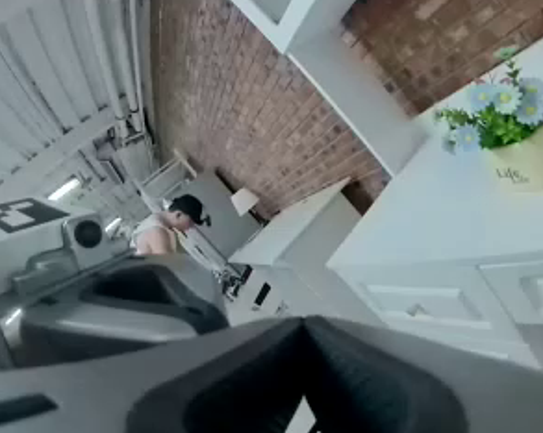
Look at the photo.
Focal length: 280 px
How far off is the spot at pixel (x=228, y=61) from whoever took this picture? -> 149.6 cm.
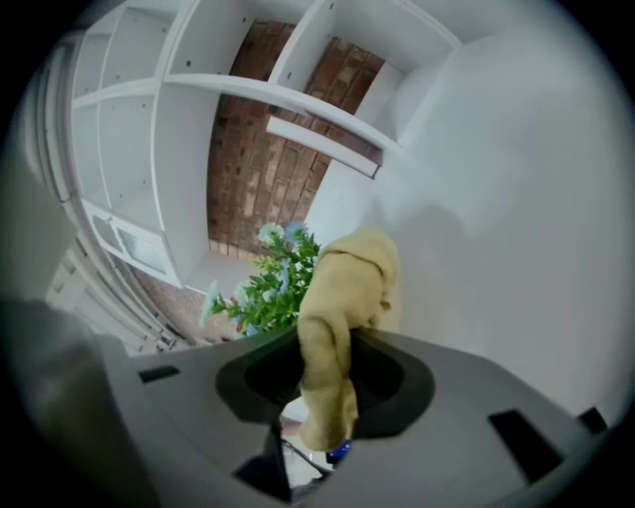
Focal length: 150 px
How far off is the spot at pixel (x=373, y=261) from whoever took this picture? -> 10.0 cm.
